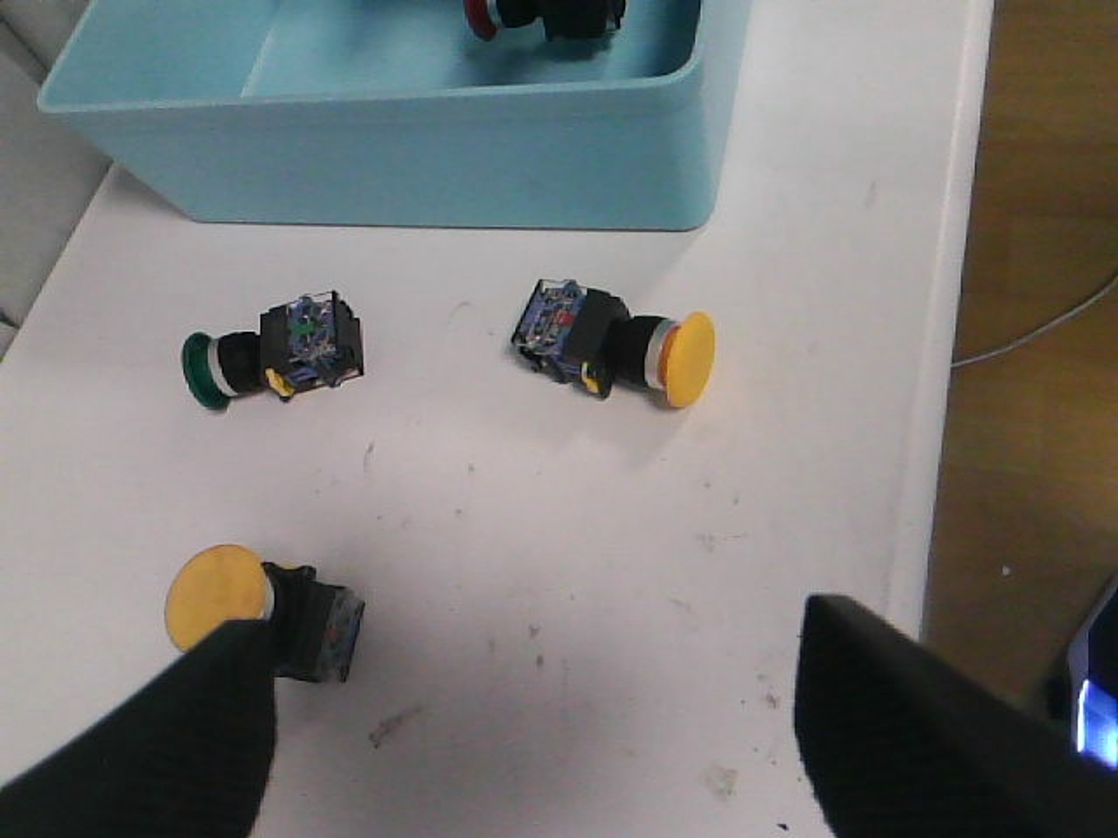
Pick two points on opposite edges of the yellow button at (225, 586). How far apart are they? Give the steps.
Real size ≈ 3.7 cm
Opposite edges: (165, 613), (263, 570)
Size in pixels = √((263 − 165)² + (613 − 570)²) = 107 px
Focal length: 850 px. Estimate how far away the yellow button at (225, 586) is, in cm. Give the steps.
Depth = focal length × real size / size in pixels = 850 × 3.7 / 107 = 29.4 cm
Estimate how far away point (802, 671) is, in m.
0.10
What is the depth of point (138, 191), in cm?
50.1
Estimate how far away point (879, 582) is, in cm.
30.9
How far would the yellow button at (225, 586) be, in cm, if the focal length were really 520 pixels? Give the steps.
Depth = focal length × real size / size in pixels = 520 × 3.7 / 107 = 18.0 cm
